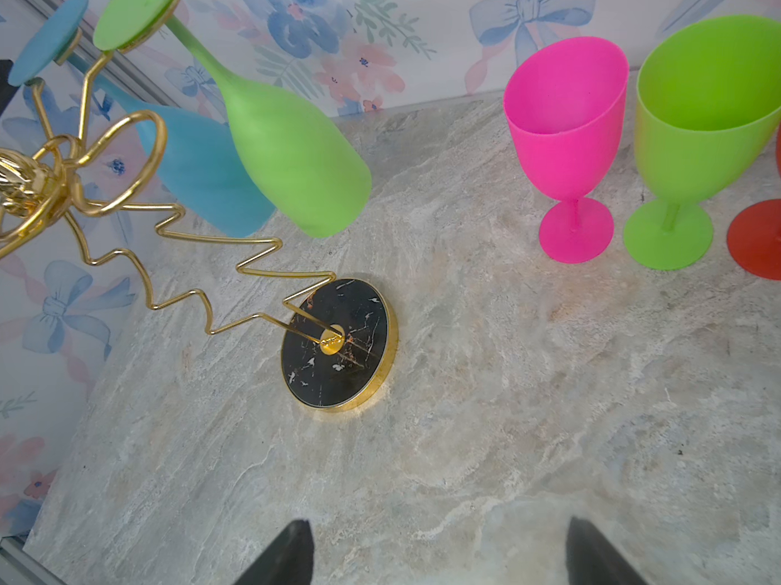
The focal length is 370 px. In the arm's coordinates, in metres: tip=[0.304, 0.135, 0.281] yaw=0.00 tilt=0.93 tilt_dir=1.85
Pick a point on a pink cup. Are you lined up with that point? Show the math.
Pink cup: pixel (565, 96)
Spot straight below the gripper: (543, 511)
Offset right in the image ≈ 0.065 m
Offset up in the image ≈ 0.282 m
Image right, in the arm's axes = (cos(yaw), sin(yaw)) = (cos(0.00), sin(0.00)) = (1.000, 0.000)
Image up, in the arm's axes = (-sin(yaw), cos(yaw)) = (0.000, 1.000)
Move = offset right · image right + offset up · image up = 0.065 · (1.000, 0.000) + 0.282 · (0.000, 1.000) = (0.065, 0.282) m
Goal = tip + move = (0.304, 0.135) + (0.065, 0.282) = (0.369, 0.417) m
Distance to move = √(0.065² + 0.282²) = 0.289 m
Lined up (within 0.02 m)? 0.289 ≥ 0.02, so no
